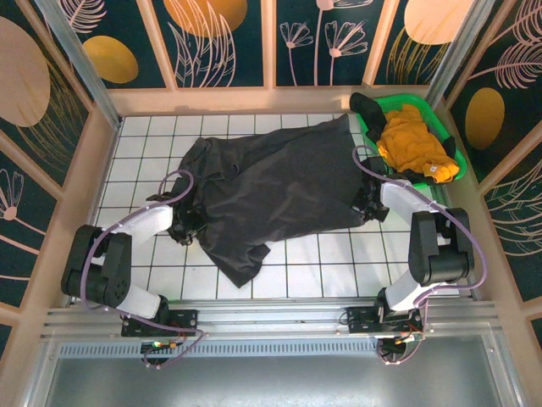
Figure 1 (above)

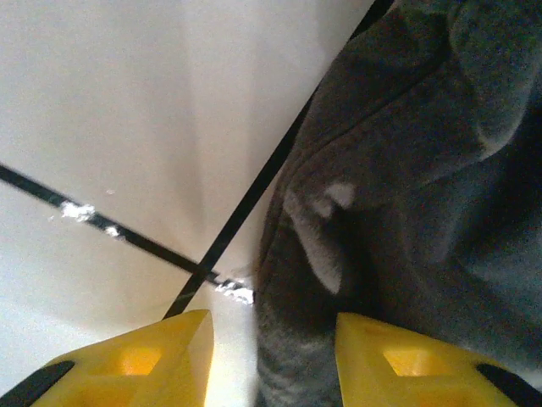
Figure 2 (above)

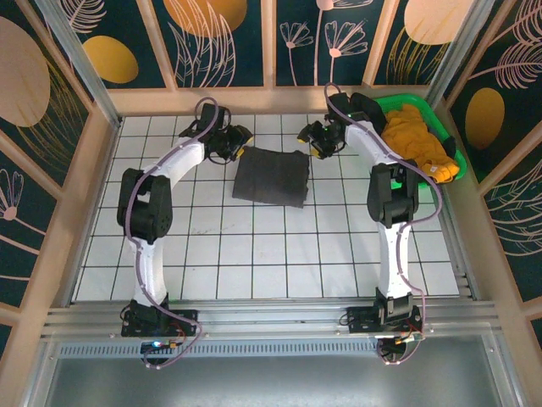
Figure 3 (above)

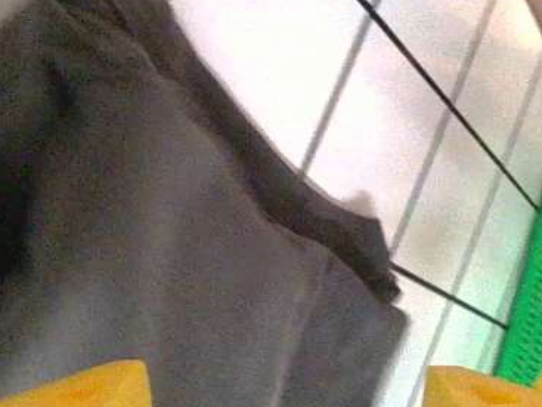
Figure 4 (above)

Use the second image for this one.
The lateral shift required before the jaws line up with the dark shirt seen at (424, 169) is 3.2cm to the right.
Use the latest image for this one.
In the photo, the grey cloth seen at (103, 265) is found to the left of the gripper.
